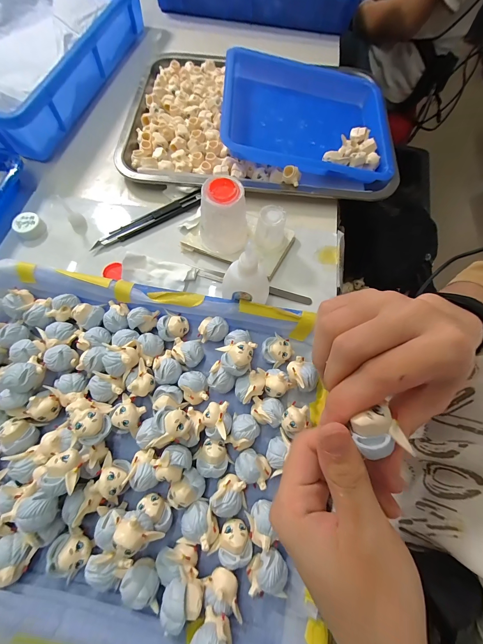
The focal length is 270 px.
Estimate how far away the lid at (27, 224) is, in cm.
30.2
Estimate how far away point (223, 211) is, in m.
0.250
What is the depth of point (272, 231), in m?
0.272
